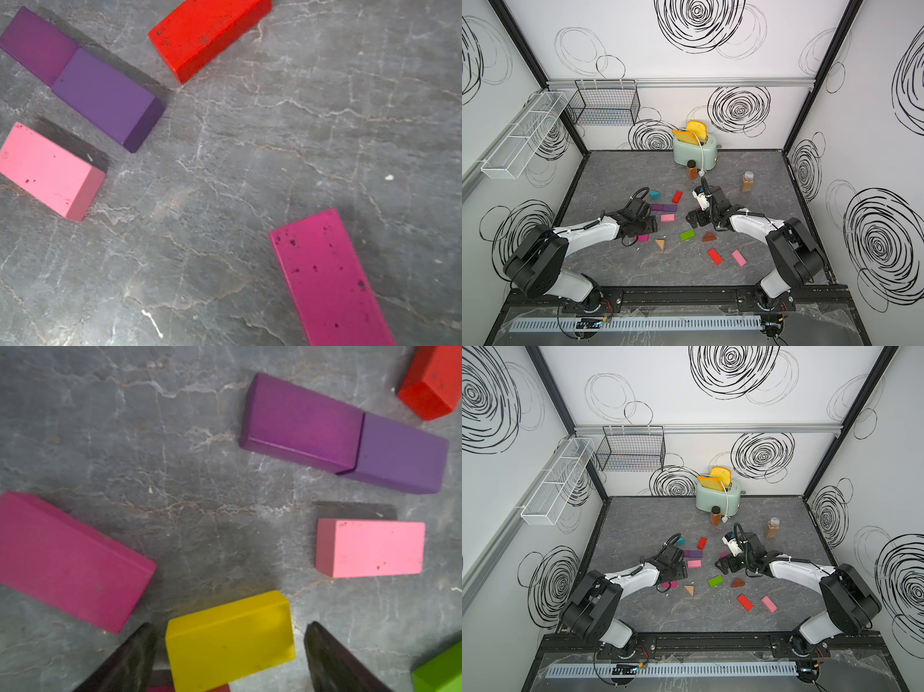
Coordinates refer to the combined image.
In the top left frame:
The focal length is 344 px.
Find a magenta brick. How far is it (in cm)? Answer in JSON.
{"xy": [333, 302], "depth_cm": 13.1}
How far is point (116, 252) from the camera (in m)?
0.18
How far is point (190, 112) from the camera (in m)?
0.18
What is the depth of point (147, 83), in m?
0.20
